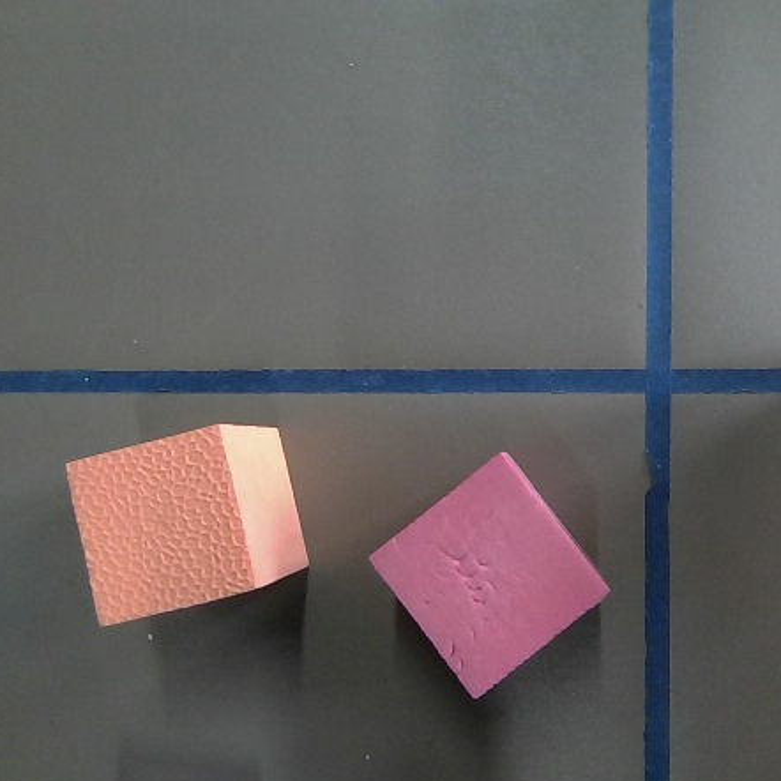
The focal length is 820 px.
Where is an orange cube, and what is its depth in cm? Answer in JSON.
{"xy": [188, 520], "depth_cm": 28.9}
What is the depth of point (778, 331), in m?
0.333
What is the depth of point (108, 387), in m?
0.355
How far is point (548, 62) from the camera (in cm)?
34.3
